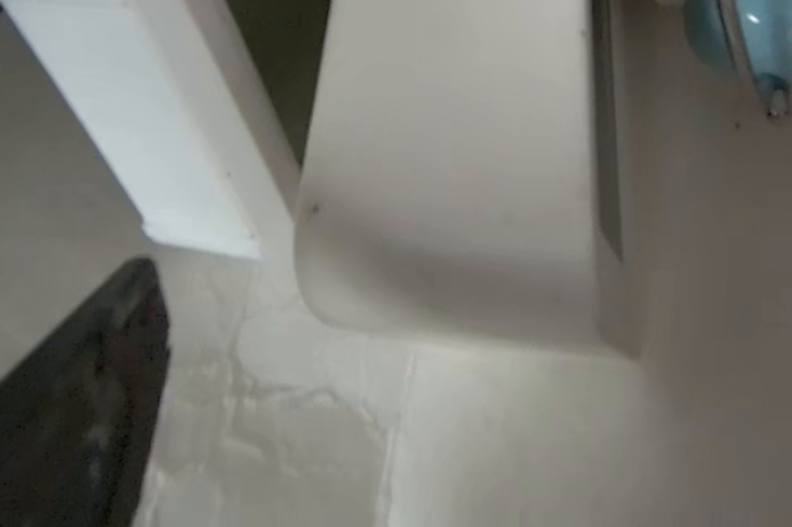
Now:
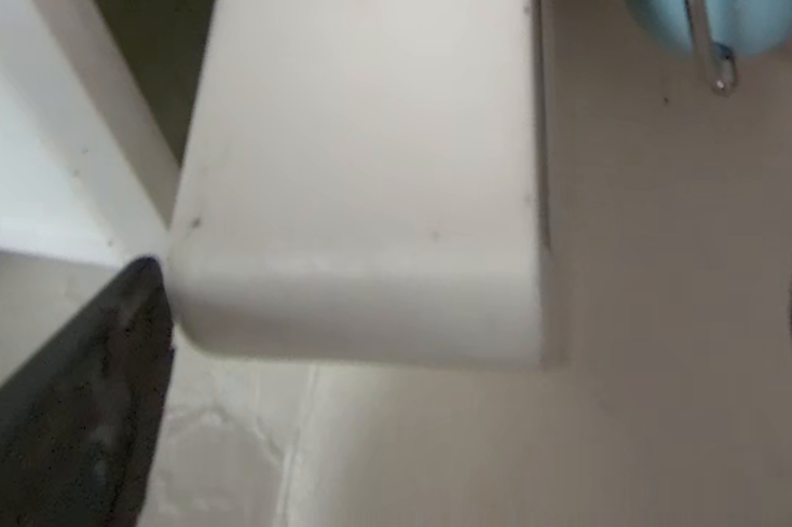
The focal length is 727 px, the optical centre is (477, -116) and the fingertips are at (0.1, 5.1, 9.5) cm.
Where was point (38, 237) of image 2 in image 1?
[191, 232]
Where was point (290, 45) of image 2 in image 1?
[387, 65]
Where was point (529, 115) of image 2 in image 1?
[587, 125]
